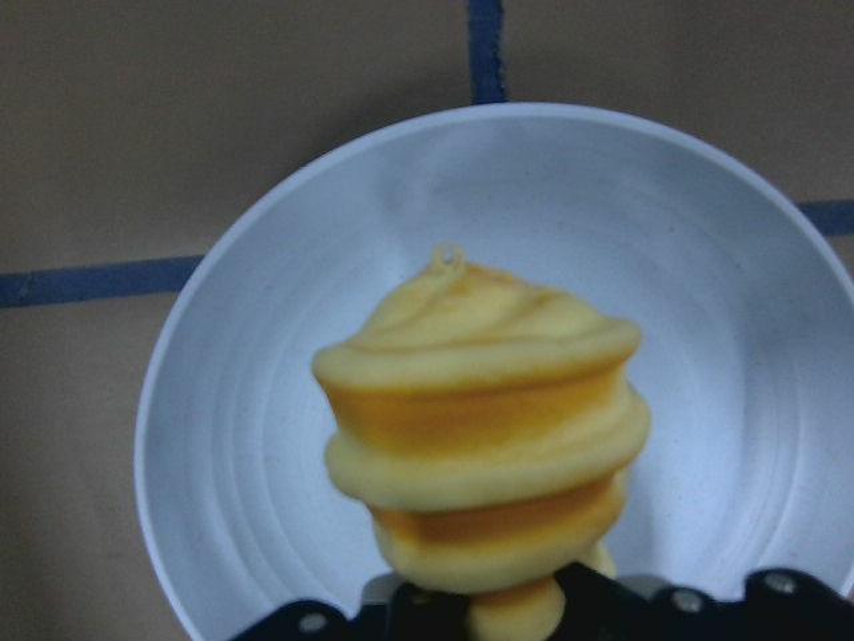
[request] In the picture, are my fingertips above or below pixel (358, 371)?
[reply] below
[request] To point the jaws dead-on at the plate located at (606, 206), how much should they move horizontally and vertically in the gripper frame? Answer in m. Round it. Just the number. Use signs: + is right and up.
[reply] [0.04, 0.09]
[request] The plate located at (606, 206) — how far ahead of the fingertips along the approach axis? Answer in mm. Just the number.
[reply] 16
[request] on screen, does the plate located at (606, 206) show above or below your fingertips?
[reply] above
